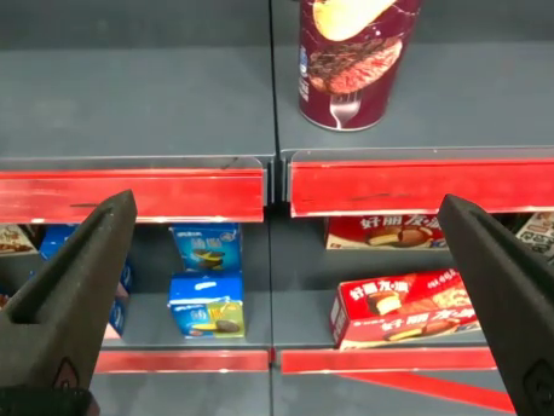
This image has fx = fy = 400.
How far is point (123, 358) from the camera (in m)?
0.55
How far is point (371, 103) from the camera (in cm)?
26.7
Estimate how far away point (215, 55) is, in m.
0.36
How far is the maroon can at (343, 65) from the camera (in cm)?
25.5
